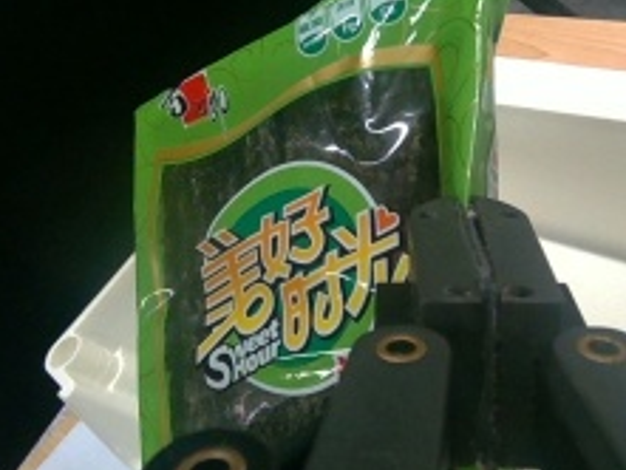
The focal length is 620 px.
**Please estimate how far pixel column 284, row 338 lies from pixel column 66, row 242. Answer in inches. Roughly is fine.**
roughly 39 inches

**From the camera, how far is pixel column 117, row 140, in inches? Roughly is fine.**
roughly 41 inches

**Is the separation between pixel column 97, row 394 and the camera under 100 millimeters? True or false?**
false

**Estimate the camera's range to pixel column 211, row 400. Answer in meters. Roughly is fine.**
roughly 0.15 meters

